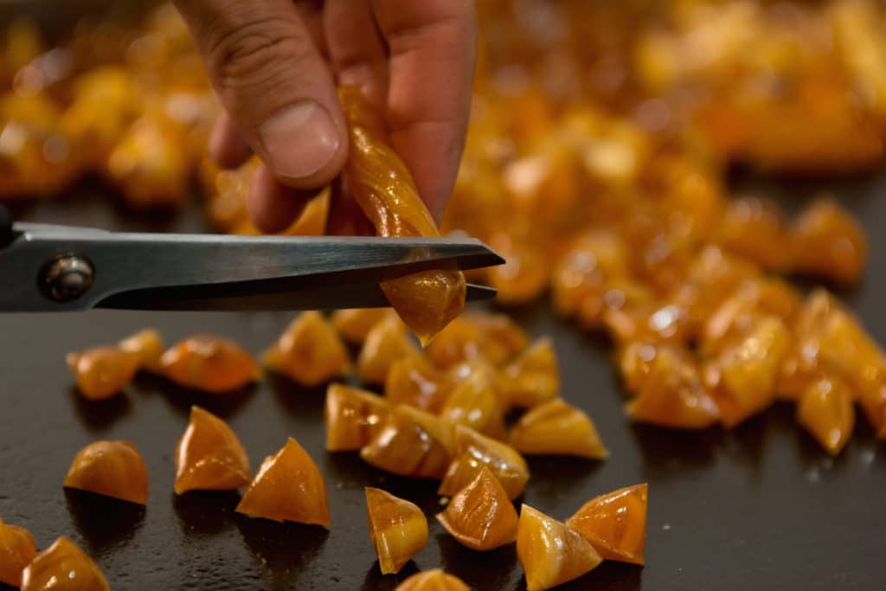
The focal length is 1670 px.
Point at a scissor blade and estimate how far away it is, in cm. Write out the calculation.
Location: (266, 298)
Opposite edges: (99, 305), (492, 294)
Span in pixels = √((492 - 99)² + (305 - 294)²) = 393 px
True span ≈ 7.7 cm
Distance = focal length · true span / span in pixels = 1670 · 7.7 / 393 = 32.7 cm
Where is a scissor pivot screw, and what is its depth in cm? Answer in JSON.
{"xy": [67, 278], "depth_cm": 31.0}
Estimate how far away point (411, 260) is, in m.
0.318
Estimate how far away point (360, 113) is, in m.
0.353
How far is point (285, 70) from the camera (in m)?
0.331
